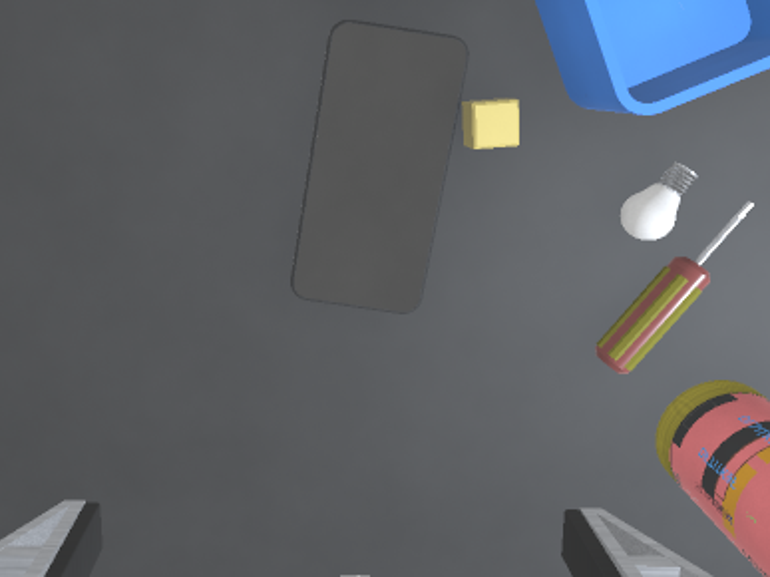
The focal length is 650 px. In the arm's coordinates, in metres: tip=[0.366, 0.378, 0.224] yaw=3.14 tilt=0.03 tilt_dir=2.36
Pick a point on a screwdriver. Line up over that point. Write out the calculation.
Screwdriver: pixel (659, 307)
Going straight down, the gripper lands at: (309, 200)
Error right in the picture ≈ 0.183 m
Error up in the picture ≈ -0.056 m
Picture right, in the arm's axes = (cos(yaw), sin(yaw)) = (cos(3.14), sin(3.14)) = (-1.000, 0.002)
Picture up, in the arm's axes = (-sin(yaw), cos(yaw)) = (-0.002, -1.000)
Move = error right * picture right + error up * picture up = 0.183 * (-1.000, 0.002) + (-0.056) * (-0.002, -1.000) = (-0.183, 0.056) m
Target = tip + move = (0.366, 0.378) + (-0.183, 0.056) = (0.183, 0.434) m
Distance to move = sqrt((-0.183)^2 + 0.056^2) = 0.191 m
Already lined up (within 0.02 m)? 0.191 >= 0.02, so no
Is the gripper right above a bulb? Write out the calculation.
Bulb: pixel (657, 203)
Going straight down, the gripper lands at: (309, 200)
Error right in the picture ≈ 0.176 m
Error up in the picture ≈ -0.001 m
Picture right, in the arm's axes = (cos(yaw), sin(yaw)) = (cos(3.14), sin(3.14)) = (-1.000, 0.002)
Picture up, in the arm's axes = (-sin(yaw), cos(yaw)) = (-0.002, -1.000)
Move = error right * picture right + error up * picture up = 0.176 * (-1.000, 0.002) + (-0.001) * (-0.002, -1.000) = (-0.176, 0.001) m
Target = tip + move = (0.366, 0.378) + (-0.176, 0.001) = (0.190, 0.379) m
Distance to move = sqrt((-0.176)^2 + 0.001^2) = 0.176 m
Lined up (within 0.02 m)? 0.176 >= 0.02, so no
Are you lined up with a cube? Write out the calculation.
Cube: pixel (490, 122)
Going straight down, the gripper lands at: (309, 200)
Error right in the picture ≈ 0.090 m
Error up in the picture ≈ 0.041 m
Picture right, in the arm's axes = (cos(yaw), sin(yaw)) = (cos(3.14), sin(3.14)) = (-1.000, 0.002)
Picture up, in the arm's axes = (-sin(yaw), cos(yaw)) = (-0.002, -1.000)
Move = error right * picture right + error up * picture up = 0.090 * (-1.000, 0.002) + 0.041 * (-0.002, -1.000) = (-0.090, -0.041) m
Target = tip + move = (0.366, 0.378) + (-0.090, -0.041) = (0.276, 0.337) m
Distance to move = sqrt((-0.090)^2 + (-0.041)^2) = 0.099 m
Lined up (within 0.02 m)? 0.099 >= 0.02, so no
